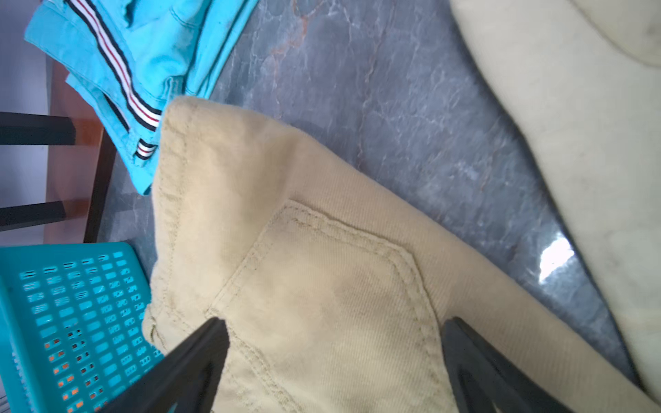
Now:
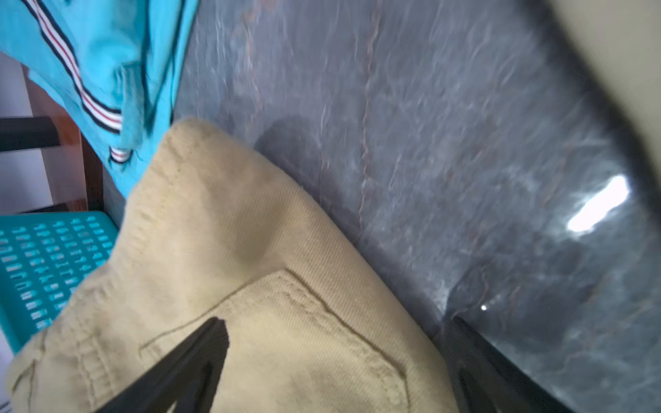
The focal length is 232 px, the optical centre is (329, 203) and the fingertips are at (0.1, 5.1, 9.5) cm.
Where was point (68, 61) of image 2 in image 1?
[120, 70]
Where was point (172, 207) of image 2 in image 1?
[190, 179]
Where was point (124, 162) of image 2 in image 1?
[147, 158]
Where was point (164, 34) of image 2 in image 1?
[207, 57]
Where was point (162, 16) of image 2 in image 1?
[209, 44]
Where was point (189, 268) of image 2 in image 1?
[214, 226]
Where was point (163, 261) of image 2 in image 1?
[194, 235]
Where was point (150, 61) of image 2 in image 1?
[192, 76]
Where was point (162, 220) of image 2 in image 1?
[185, 194]
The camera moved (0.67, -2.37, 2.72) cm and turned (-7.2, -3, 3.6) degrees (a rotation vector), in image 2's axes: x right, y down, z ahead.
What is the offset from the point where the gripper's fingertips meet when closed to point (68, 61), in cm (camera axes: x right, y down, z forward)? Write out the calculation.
In image 1: (120, 70)
Lens distortion: small
Corrected for the turn = (120, 70) rotated by (7.2, 3, -3.6) degrees = (117, 50)
Shift in x = 117 - 68 = 49 px
Pixels from centre = 117 - 329 = -212 px
Depth = (focal length * move right - pixels from centre * move ahead) / shift = (232 * 0.67 - (-212) * 2.72) / 49 = (155.44 - (-576.64)) / 49 = 732.08 / 49 = 14.9 cm
Right of the camera ≈ -16.8 cm
Down from the camera ≈ -8.6 cm
Offset = (right, down, depth) - fingertips = (-16.8, -8.6, 14.9) - (0.1, 5.1, 9.5) = (-16.9, -13.7, 5.4) cm
Would the fingertips close on that exact spot? no
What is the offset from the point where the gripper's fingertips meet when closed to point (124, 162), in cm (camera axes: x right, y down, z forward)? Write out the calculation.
In image 1: (147, 158)
Lens distortion: small
Corrected for the turn = (147, 158) rotated by (7.2, 3, -3.6) degrees = (158, 140)
Shift in x = 158 - 124 = 34 px
Pixels from centre = 158 - 329 = -171 px
Depth = (focal length * move right - pixels from centre * move ahead) / shift = (232 * 0.67 - (-171) * 2.72) / 34 = (155.44 - (-465.12)) / 34 = 620.56 / 34 = 18.3 cm
Right of the camera ≈ -16.3 cm
Down from the camera ≈ -3.0 cm
Offset = (right, down, depth) - fingertips = (-16.3, -3.0, 18.3) - (0.1, 5.1, 9.5) = (-16.4, -8.1, 8.8) cm
Would the fingertips close on that exact spot? no
